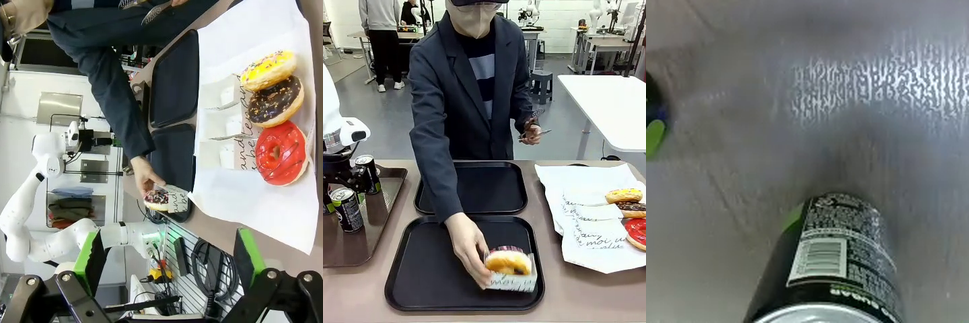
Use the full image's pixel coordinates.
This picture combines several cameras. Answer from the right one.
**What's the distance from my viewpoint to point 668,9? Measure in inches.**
8.8 inches

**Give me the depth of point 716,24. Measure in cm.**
22.4 centimetres

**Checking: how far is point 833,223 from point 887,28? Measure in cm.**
9.2 centimetres

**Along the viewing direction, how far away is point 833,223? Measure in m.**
0.187 metres

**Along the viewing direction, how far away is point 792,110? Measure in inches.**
9.0 inches

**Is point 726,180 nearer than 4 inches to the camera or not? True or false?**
false

